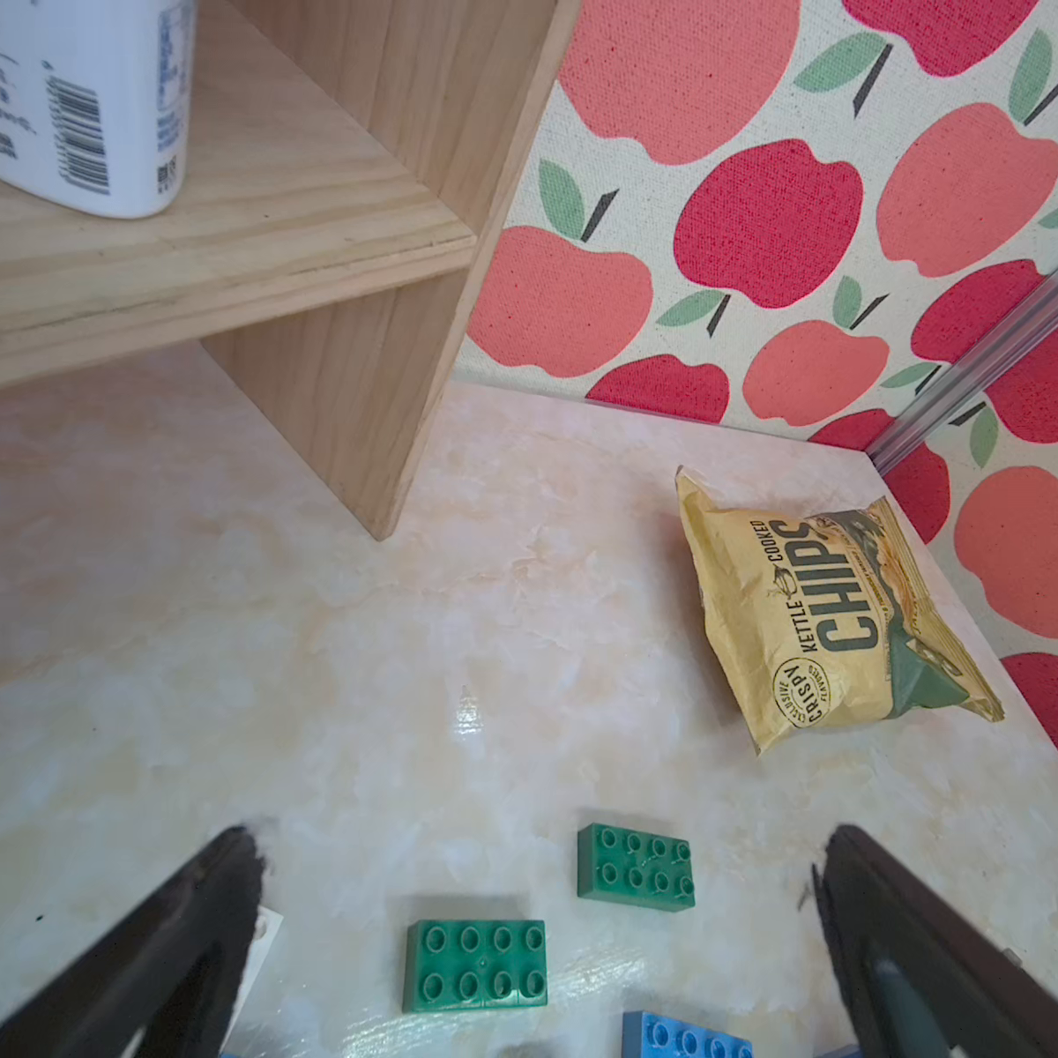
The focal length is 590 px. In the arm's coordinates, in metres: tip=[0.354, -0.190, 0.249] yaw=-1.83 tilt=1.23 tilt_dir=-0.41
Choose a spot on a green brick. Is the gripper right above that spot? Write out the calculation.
Green brick: pixel (636, 868)
Going straight down, the gripper lands at: (330, 999)
Gap right in the image ≈ 0.145 m
Gap up in the image ≈ 0.056 m
Image right, in the arm's axes = (cos(yaw), sin(yaw)) = (cos(-1.83), sin(-1.83)) = (-0.256, -0.967)
Image up, in the arm's axes = (-sin(yaw), cos(yaw)) = (0.967, -0.256)
Move = gap right × image right + gap up × image up = 0.145 × (-0.256, -0.967) + 0.056 × (0.967, -0.256) = (0.017, -0.155) m
Target = tip + move = (0.354, -0.190) + (0.017, -0.155) = (0.371, -0.345) m
Length of the move = √(0.017² + (-0.155)²) = 0.156 m
Lined up (within 0.02 m)? 0.156 ≥ 0.02, so no
